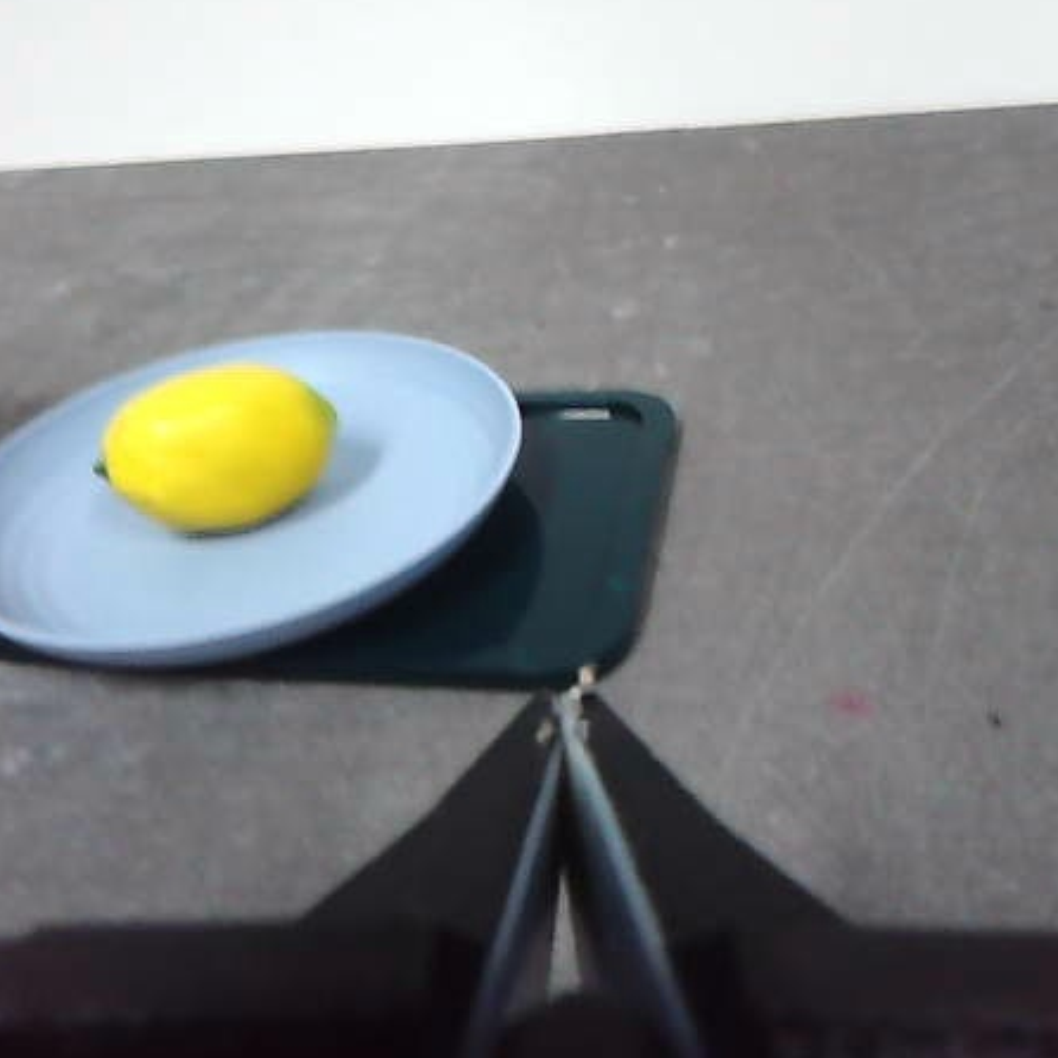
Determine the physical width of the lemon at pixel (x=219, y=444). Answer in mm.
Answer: 72 mm
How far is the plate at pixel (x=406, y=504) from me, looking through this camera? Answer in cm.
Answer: 38.0 cm
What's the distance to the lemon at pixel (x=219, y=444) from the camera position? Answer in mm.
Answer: 350 mm
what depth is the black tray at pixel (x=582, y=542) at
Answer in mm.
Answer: 360 mm
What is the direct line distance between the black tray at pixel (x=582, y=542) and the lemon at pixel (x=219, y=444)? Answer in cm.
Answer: 12.3 cm
